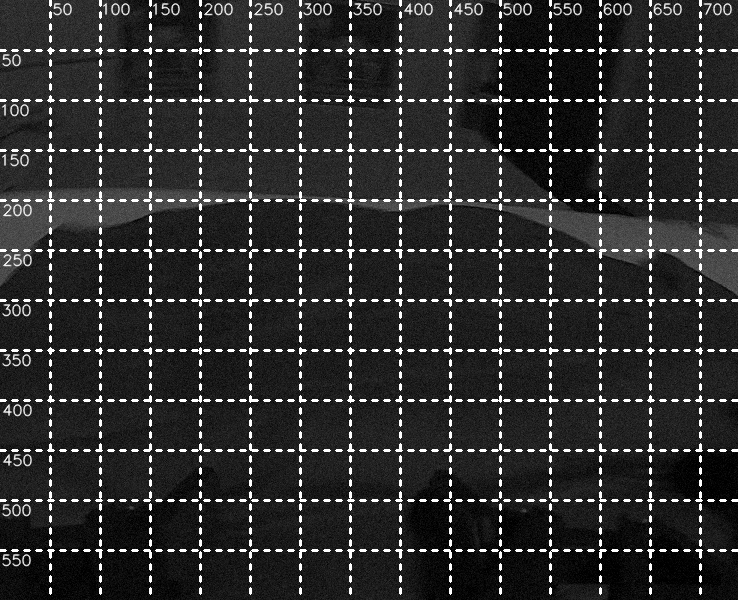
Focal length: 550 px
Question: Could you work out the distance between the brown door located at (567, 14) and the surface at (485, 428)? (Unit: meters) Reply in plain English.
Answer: The surface at (485, 428) lies at a distance from the brown door located at (567, 14) of about 2.95 metres.

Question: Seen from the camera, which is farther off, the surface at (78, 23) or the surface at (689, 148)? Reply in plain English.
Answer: Out of the surface at (78, 23) and the surface at (689, 148), the one further from the camera is the surface at (689, 148).

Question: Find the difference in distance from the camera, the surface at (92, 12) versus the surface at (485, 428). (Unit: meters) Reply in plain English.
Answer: Relative to the surface at (485, 428), the surface at (92, 12) is further back by 1.51 metres.

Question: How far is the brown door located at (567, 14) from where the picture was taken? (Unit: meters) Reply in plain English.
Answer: Along the camera's viewing axis, the brown door located at (567, 14) is 2.48 metres out.

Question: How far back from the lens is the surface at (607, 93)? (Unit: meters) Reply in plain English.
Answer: The estimated depth of the surface at (607, 93) from the camera is 2.78 metres.

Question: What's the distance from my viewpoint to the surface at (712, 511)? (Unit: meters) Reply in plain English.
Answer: In camera coordinates, the surface at (712, 511) has a depth of 0.16 metres.

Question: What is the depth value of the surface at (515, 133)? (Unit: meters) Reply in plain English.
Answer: The camera is separated from the surface at (515, 133) by 2.78 metres.

